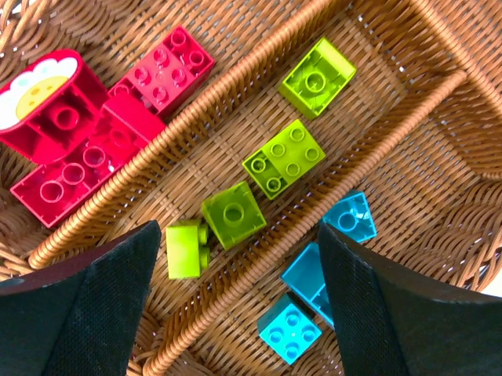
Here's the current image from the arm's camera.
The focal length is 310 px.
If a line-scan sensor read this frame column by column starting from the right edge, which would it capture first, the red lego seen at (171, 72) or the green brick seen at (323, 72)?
the green brick
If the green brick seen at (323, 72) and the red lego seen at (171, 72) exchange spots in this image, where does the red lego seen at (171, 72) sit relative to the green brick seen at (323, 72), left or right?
right
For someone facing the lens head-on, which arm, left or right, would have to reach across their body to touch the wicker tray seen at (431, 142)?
right
